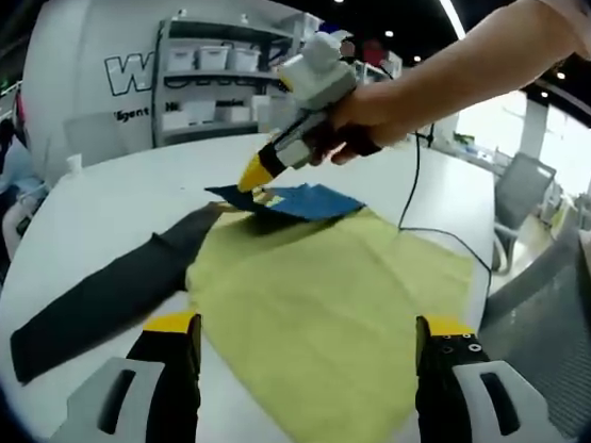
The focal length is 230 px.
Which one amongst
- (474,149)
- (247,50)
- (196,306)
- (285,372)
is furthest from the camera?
(474,149)

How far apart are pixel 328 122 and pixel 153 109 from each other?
8.577 ft

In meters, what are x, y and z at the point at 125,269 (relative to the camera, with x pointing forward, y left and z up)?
(0.235, 0.229, -0.065)

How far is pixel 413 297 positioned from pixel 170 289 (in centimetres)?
29.3

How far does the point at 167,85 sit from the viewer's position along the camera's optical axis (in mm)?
1899

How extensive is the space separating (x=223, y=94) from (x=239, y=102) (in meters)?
0.26

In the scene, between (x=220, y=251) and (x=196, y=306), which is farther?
(x=220, y=251)

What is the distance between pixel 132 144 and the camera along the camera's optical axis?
75.09 inches

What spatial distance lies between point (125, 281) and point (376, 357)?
298 millimetres

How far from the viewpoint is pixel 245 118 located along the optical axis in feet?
7.48

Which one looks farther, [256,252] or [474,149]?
[474,149]

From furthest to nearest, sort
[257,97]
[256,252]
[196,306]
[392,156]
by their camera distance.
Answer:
[257,97] > [392,156] > [256,252] > [196,306]

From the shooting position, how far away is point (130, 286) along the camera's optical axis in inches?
8.42

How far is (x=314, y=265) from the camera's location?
290 mm

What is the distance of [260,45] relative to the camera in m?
2.35

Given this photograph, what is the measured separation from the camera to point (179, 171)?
57.6 centimetres

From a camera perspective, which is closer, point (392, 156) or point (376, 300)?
point (376, 300)

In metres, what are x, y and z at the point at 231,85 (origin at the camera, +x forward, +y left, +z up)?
(2.429, 0.838, 1.714)

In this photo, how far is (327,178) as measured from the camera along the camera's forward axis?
1.969 ft

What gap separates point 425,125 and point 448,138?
3575mm

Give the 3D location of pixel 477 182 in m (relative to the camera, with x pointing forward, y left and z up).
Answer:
(0.834, -0.889, 0.189)

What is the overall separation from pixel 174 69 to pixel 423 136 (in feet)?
7.80

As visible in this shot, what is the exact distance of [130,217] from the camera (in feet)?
1.15
